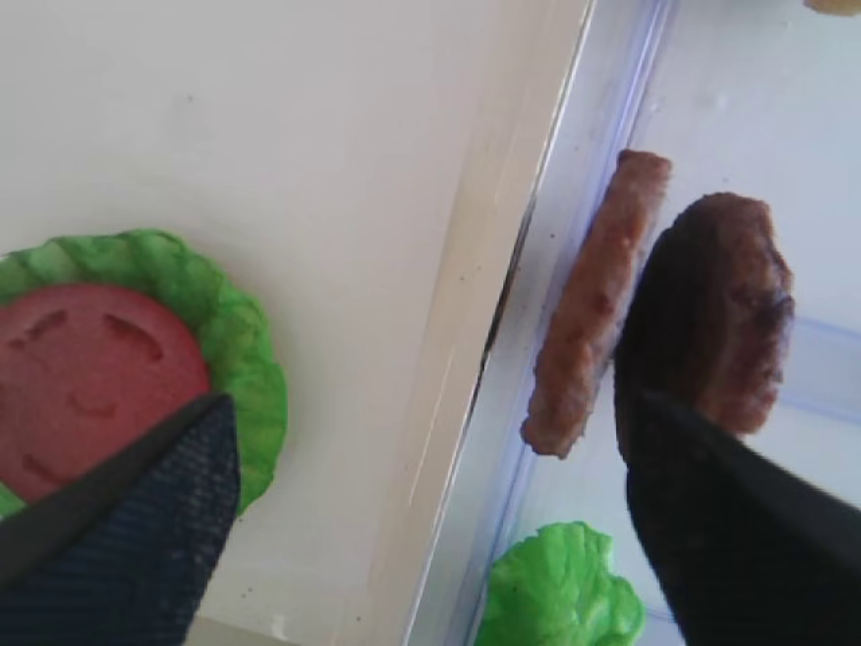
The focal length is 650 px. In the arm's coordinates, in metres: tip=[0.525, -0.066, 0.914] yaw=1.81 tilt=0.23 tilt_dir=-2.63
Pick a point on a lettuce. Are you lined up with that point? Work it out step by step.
Lettuce: pixel (148, 261)
Going straight down, the gripper lands at: (451, 316)
Gap right in the picture ≈ -0.104 m
Gap up in the picture ≈ 0.021 m
Picture right, in the arm's axes = (cos(yaw), sin(yaw)) = (cos(1.81), sin(1.81)) = (-0.237, 0.972)
Picture up, in the arm's axes = (-sin(yaw), cos(yaw)) = (-0.972, -0.237)
Move = gap right × picture right + gap up × picture up = -0.104 × (-0.237, 0.972) + 0.021 × (-0.972, -0.237) = (0.004, -0.106) m
Target = tip + move = (0.525, -0.066) + (0.004, -0.106) = (0.529, -0.172) m
Length of the move = √(0.004² + (-0.106)²) = 0.106 m
Lined up (within 0.02 m)? 0.106 ≥ 0.02, so no
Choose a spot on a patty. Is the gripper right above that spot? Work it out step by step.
Patty: pixel (589, 312)
Going straight down, the gripper lands at: (451, 316)
Gap right in the picture ≈ 0.035 m
Gap up in the picture ≈ 0.017 m
Picture right, in the arm's axes = (cos(yaw), sin(yaw)) = (cos(1.81), sin(1.81)) = (-0.237, 0.972)
Picture up, in the arm's axes = (-sin(yaw), cos(yaw)) = (-0.972, -0.237)
Move = gap right × picture right + gap up × picture up = 0.035 × (-0.237, 0.972) + 0.017 × (-0.972, -0.237) = (-0.025, 0.030) m
Target = tip + move = (0.525, -0.066) + (-0.025, 0.030) = (0.500, -0.036) m
Length of the move = √((-0.025)² + 0.030²) = 0.039 m
Lined up (within 0.02 m)? 0.039 ≥ 0.02, so no
